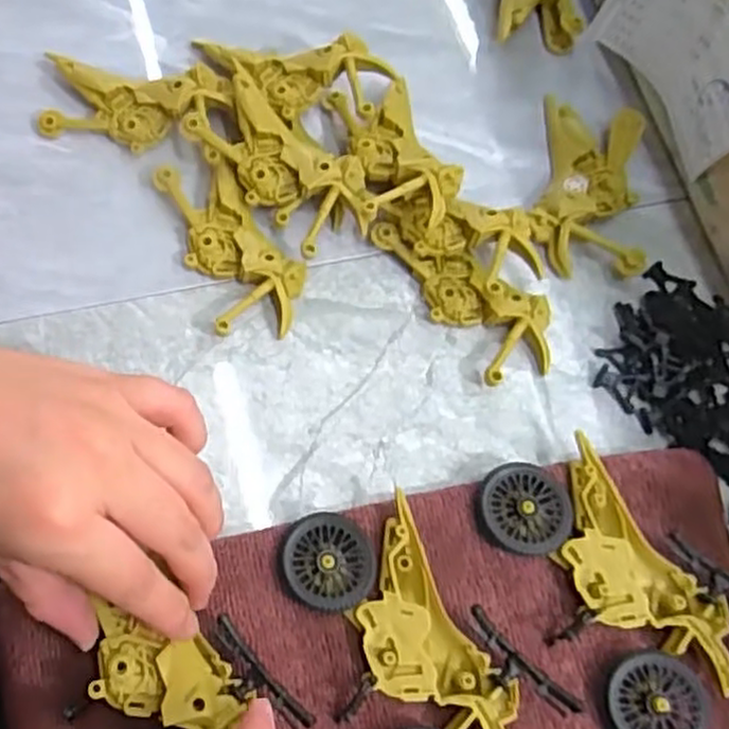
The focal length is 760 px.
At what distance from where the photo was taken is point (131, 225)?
1.156ft

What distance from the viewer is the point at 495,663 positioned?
1.006ft

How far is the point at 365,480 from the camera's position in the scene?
13.30 inches

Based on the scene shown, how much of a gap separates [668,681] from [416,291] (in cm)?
18.8

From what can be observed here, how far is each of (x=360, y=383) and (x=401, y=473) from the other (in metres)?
0.044

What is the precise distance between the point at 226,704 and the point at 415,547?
0.318 ft

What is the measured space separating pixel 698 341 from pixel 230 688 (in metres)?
0.262

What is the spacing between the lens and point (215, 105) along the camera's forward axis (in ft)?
1.220

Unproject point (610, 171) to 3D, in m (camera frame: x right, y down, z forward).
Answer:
(0.116, -0.096, 0.414)

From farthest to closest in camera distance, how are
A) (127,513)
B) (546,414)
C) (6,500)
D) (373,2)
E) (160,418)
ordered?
(373,2)
(546,414)
(160,418)
(127,513)
(6,500)

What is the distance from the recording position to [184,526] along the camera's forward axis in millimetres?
248

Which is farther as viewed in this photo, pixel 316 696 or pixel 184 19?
pixel 184 19

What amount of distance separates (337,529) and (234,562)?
0.143 feet

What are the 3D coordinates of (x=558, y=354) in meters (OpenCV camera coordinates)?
(0.085, -0.005, 0.383)

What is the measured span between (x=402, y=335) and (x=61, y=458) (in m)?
0.189

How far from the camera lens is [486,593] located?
329 mm

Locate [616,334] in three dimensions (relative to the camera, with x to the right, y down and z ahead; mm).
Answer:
(112, -14, 393)

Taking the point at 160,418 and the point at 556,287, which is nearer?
the point at 160,418

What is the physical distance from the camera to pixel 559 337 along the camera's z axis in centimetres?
38.6

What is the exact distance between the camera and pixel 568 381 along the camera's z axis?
1.247ft

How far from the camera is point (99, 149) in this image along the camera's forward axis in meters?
0.363

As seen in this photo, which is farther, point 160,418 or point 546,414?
point 546,414

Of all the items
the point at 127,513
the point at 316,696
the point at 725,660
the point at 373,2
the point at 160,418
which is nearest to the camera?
the point at 127,513
